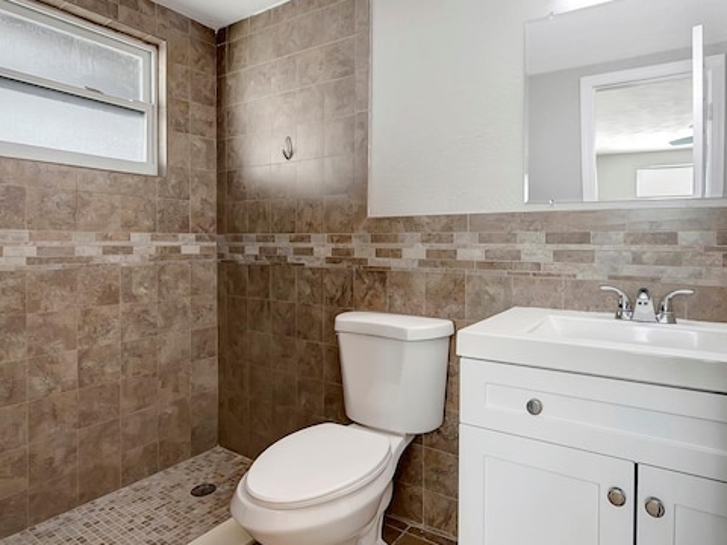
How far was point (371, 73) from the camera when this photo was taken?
1.81 m

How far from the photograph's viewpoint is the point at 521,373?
1.00 meters

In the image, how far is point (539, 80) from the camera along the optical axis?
55.8 inches

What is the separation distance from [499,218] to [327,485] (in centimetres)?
100

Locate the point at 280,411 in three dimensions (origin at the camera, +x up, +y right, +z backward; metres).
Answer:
(-0.66, -0.38, -2.15)

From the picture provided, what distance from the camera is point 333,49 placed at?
6.30ft

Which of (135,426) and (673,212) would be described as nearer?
(673,212)

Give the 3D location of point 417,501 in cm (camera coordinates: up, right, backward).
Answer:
(-89, 22, -171)

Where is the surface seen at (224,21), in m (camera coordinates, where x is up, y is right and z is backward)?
(1.29, -0.71, -2.31)

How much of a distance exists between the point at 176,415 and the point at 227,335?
451 mm

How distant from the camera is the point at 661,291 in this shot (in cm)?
122

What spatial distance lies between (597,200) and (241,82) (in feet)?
6.00

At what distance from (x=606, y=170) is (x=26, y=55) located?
2241 millimetres

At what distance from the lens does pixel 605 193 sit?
1.30 metres

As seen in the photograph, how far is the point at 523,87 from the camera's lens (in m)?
1.45

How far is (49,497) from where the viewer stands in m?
1.88

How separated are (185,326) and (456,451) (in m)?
1.48

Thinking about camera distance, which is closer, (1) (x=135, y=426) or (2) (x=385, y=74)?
(2) (x=385, y=74)

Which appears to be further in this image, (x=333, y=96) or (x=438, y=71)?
(x=333, y=96)

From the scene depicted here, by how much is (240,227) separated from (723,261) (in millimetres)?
2023

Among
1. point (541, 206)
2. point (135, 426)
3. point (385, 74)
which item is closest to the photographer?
point (541, 206)

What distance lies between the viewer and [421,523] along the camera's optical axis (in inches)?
67.1

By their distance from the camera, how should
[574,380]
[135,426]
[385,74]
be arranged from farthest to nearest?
1. [135,426]
2. [385,74]
3. [574,380]
